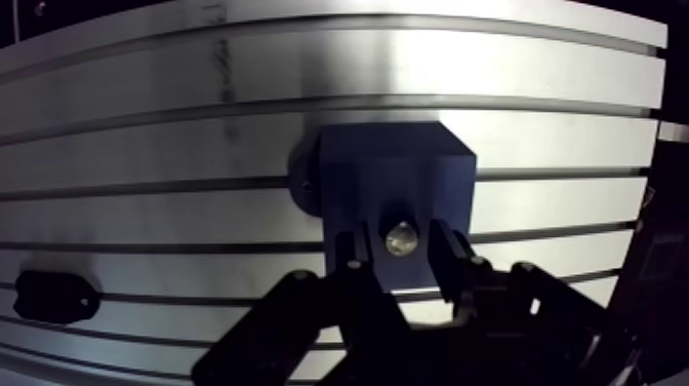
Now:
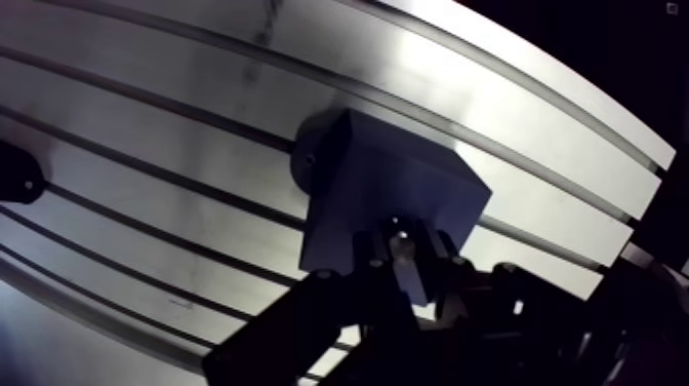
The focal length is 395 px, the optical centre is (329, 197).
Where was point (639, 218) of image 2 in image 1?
[659, 106]
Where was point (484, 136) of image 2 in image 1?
[470, 95]
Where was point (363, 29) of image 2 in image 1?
[313, 46]
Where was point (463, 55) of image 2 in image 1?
[417, 28]
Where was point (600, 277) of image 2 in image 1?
[644, 180]
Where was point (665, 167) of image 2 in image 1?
[664, 45]
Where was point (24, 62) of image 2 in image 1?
[33, 198]
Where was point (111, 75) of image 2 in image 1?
[112, 181]
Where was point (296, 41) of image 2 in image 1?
[257, 85]
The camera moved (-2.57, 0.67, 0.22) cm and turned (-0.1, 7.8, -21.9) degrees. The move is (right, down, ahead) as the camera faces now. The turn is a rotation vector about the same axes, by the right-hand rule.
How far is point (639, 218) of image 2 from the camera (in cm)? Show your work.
In image 1: (659, 106)
Lens distortion: too large to triangulate
Depth by eye ~ 26.0 cm
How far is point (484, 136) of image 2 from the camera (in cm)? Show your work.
In image 1: (470, 95)
Lens distortion: too large to triangulate
Depth by eye ~ 24.1 cm
